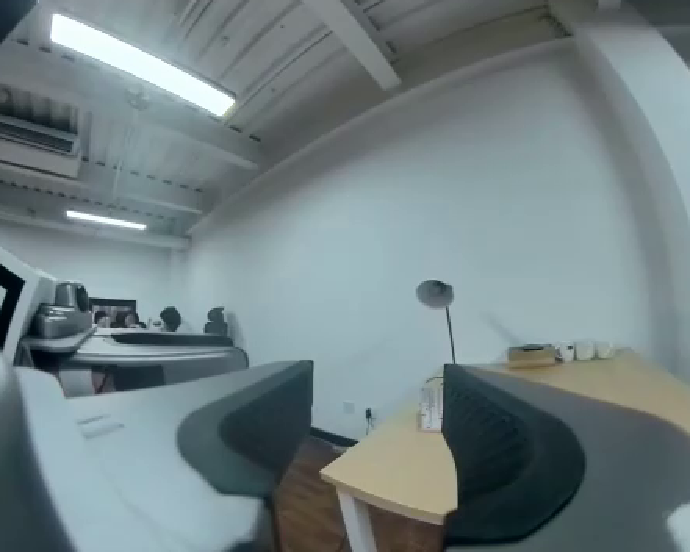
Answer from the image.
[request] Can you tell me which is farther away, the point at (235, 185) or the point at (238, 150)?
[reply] The point at (235, 185) is more distant.
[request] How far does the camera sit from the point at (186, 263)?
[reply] It's about 440 centimetres away.
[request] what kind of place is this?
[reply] it looks like an indoor room, maybe an office or workshop, with white walls and an exposed ceiling.
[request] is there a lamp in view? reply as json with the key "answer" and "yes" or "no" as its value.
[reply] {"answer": "yes"}
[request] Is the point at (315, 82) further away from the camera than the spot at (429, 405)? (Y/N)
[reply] Y
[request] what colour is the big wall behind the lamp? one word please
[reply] white
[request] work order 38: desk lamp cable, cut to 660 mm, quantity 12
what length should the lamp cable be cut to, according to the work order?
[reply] 660 mm
